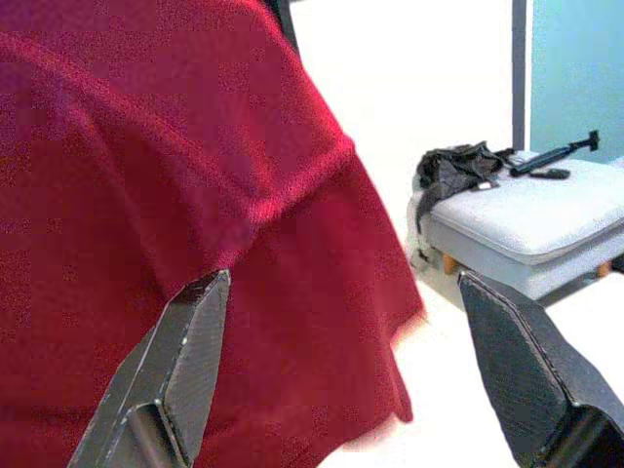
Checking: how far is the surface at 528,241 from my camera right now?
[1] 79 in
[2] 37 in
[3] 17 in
[2]

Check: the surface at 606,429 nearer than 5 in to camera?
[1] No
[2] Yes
[2]

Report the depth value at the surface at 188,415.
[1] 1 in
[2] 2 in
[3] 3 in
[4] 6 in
[3]

